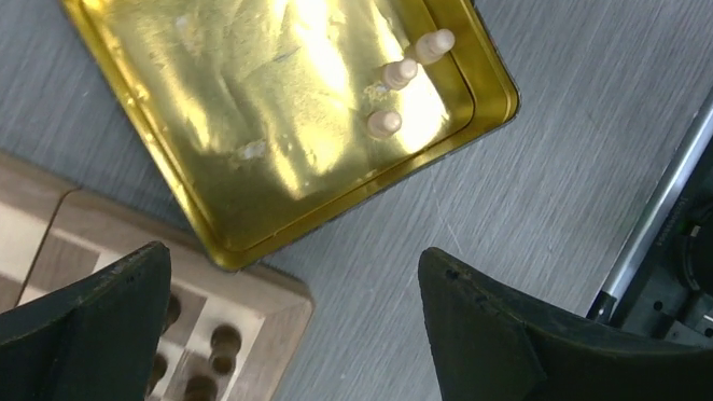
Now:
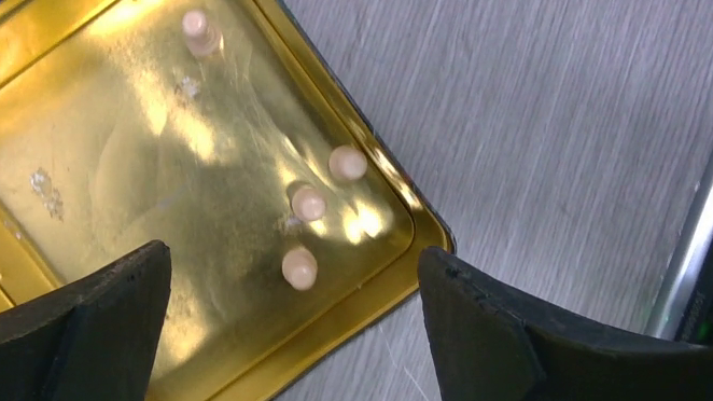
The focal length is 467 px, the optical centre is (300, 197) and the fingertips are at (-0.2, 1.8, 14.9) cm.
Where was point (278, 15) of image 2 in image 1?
out of view
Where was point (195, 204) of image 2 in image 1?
[304, 63]
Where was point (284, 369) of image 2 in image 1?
[356, 197]
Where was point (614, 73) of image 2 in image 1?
[647, 11]
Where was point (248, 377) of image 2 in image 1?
[331, 205]
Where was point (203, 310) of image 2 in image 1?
[298, 151]
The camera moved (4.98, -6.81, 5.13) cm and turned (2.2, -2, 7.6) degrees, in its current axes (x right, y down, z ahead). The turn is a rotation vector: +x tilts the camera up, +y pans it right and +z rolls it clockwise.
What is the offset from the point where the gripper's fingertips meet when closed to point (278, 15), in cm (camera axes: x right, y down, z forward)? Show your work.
In image 1: out of view, so can't triangulate
Depth by eye ≈ 18.1 cm
Right of the camera = (x - centre x) × depth / focal length = (278 - 300) × 18.1 / 467 = -0.9 cm
Down from the camera = (y - centre y) × depth / focal length = (15 - 197) × 18.1 / 467 = -7.1 cm
Offset = (right, down, depth) - fingertips = (-0.9, -7.1, 18.1) - (-0.2, 1.8, 14.9) = (-0.7, -8.9, 3.2) cm
Would closing now pinch that exact spot? no
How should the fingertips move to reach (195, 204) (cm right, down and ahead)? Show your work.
In image 1: (304, 63)
Lens distortion: small
With the camera's turn undone = (304, 63) rotated by (-2.2, 2, -7.6) degrees = (304, 82)
Shift in y = 82 - 204 = -122 px
Pixels from centre = 82 - 197 = -115 px
Depth = (focal length × move down - pixels from centre × move ahead) / shift = (467 × (-6.81) - (-115) × 5.13) / (-122) = (-3180.27 - (-589.95)) / (-122) = -2590.32 / (-122) = 21.2 cm
Right of the camera = (x - centre x) × depth / focal length = (195 - 300) × 21.2 / 467 = -4.8 cm
Down from the camera = (y - centre y) × depth / focal length = (204 - 197) × 21.2 / 467 = 0.3 cm
Offset = (right, down, depth) - fingertips = (-4.8, 0.3, 21.2) - (-0.2, 1.8, 14.9) = (-4.6, -1.5, 6.3) cm
Would closing now pinch that exact spot? no
